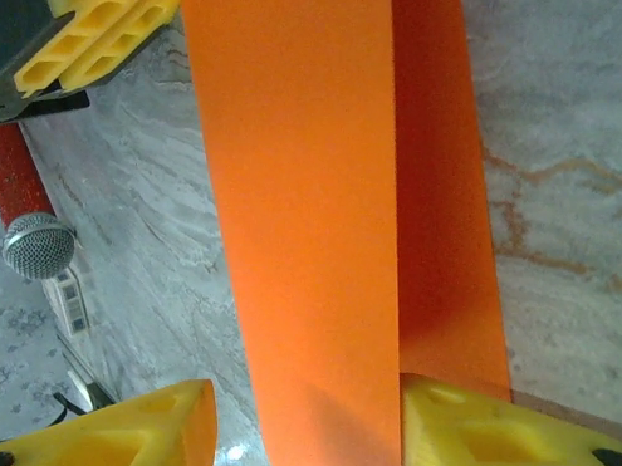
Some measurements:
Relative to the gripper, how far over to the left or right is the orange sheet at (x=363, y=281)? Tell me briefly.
That's 0.014 m to the right.
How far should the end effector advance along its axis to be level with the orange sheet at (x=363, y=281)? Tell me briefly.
Around 0.025 m forward.
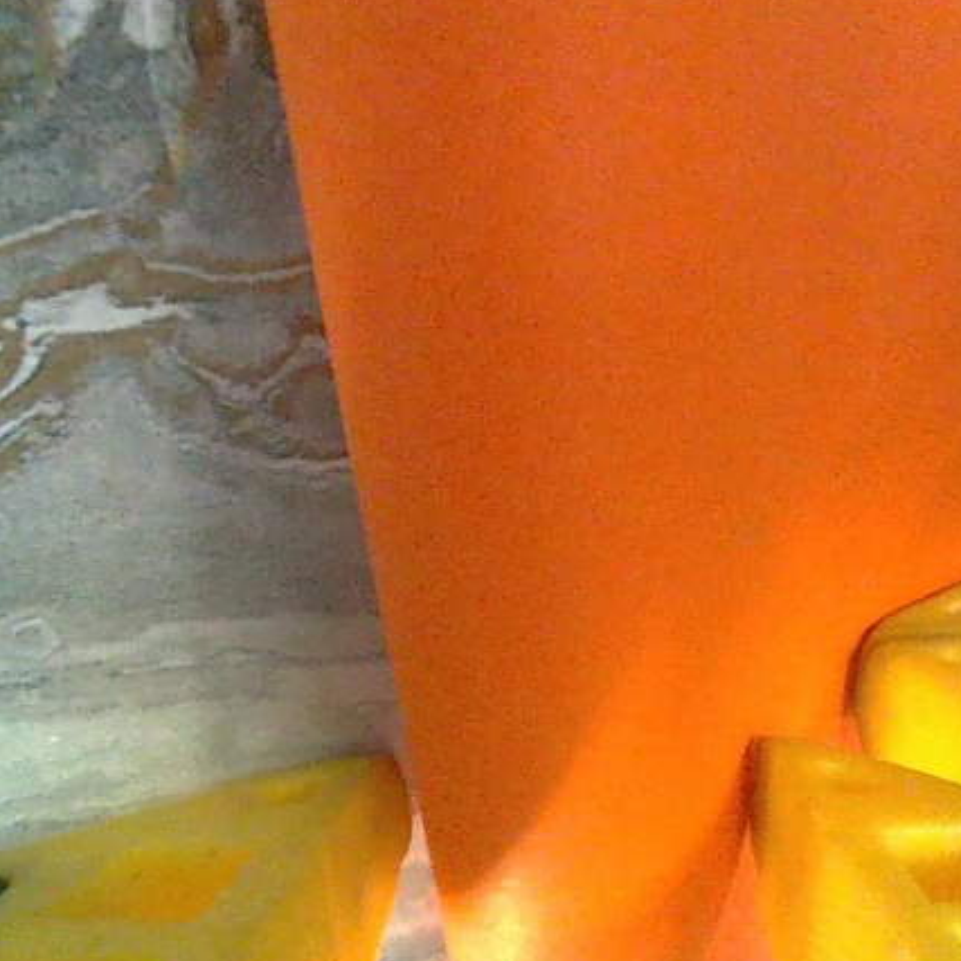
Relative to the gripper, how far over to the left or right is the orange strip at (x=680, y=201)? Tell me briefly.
That's 0.011 m to the right.
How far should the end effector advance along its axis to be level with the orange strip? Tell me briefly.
Around 0.014 m forward.
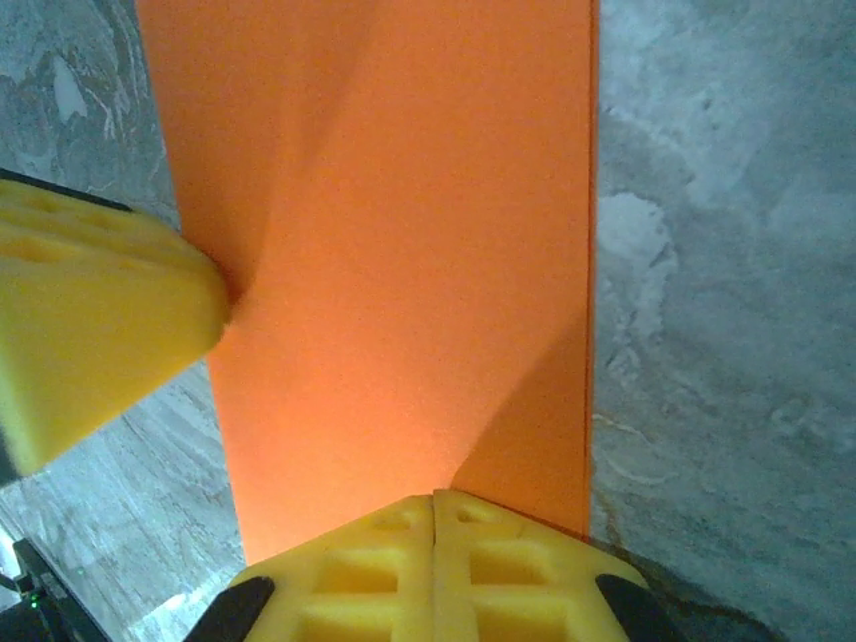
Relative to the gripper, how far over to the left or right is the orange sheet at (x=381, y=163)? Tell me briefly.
That's 0.008 m to the left.
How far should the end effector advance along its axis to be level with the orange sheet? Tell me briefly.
Around 0.015 m forward.
